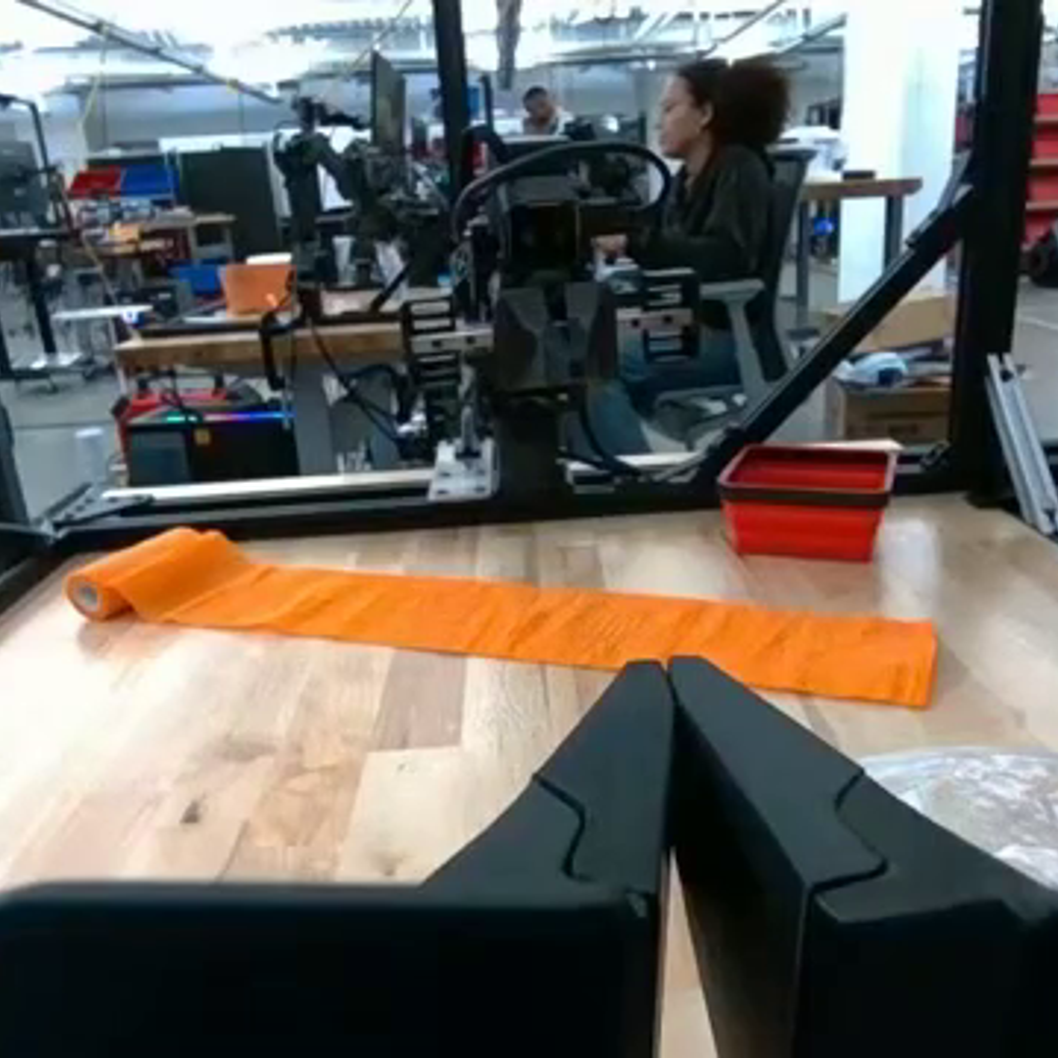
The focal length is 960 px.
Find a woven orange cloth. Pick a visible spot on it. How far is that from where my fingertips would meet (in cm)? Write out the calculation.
Where the fingertips would meet: at (673, 703), depth ~ 11.0 cm
Woven orange cloth: at (183, 577), depth ~ 65.9 cm
Ahead = object depth - fingertip depth = 65.9 - 11.0 = 54.9 cm
Right of the fingertips ~ -28.9 cm
Down from the fingertips ~ 0.9 cm
Distance = sqrt(ahead**2 + right**2 + down**2) = sqrt(54.9**2 + (-28.9)**2 + 0.9**2) = 62.0 cm
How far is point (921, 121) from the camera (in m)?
4.17
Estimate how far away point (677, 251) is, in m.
2.30
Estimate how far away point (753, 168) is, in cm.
233.1
